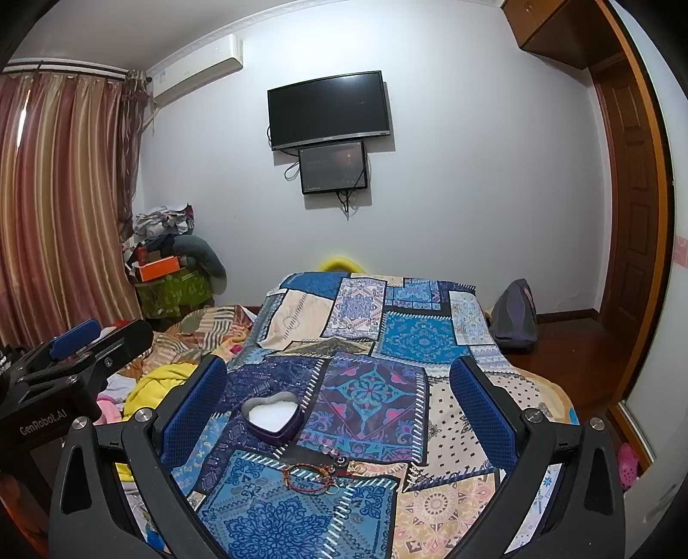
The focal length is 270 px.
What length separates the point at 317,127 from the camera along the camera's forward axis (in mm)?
1389

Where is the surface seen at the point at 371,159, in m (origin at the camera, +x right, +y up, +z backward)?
(0.215, 0.753, -1.464)

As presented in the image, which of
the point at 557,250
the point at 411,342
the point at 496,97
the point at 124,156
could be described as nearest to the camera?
the point at 411,342

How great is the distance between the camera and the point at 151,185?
1790 millimetres

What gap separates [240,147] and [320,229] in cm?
82.5

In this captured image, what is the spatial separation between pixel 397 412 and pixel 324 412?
126mm

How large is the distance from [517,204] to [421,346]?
1326mm

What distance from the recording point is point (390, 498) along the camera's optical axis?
255 mm

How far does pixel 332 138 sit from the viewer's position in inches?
55.03

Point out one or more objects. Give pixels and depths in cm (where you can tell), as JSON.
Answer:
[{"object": "tin", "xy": [271, 416], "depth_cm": 39.0}, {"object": "bracelet", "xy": [310, 477]}, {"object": "grey bag", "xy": [514, 318], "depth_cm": 132.9}, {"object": "cloth", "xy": [412, 336], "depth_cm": 75.6}]

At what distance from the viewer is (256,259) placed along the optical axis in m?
1.82

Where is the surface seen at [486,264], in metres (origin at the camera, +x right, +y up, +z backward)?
(0.982, 0.130, -1.527)

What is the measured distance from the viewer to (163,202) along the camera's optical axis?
5.945 ft

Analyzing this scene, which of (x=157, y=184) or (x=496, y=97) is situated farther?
(x=157, y=184)

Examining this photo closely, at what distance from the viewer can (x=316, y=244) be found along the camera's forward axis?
5.600 feet

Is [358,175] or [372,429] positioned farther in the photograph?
[358,175]

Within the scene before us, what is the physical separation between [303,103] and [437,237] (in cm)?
117.9

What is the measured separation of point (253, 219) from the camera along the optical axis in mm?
1726
